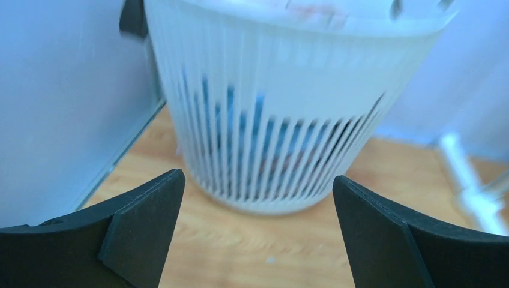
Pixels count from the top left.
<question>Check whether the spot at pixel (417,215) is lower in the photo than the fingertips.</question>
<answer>yes</answer>
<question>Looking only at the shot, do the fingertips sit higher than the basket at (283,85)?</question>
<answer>no</answer>
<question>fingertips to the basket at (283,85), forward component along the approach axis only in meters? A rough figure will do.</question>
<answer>0.10</answer>
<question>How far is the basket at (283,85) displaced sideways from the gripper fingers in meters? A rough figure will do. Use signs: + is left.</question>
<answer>-0.02</answer>
